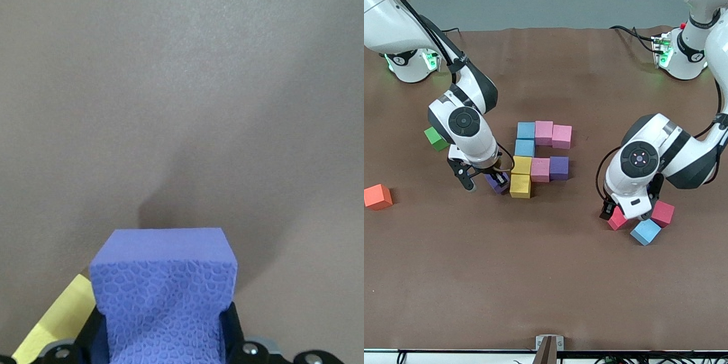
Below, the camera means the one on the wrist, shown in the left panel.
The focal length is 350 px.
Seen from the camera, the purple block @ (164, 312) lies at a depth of 139 mm.
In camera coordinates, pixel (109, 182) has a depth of 215 mm.
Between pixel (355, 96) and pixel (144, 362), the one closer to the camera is pixel (144, 362).
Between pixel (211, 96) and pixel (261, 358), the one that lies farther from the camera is pixel (211, 96).
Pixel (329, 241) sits 216 mm from the camera.
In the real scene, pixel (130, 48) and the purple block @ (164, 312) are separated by 148 mm, point to point.
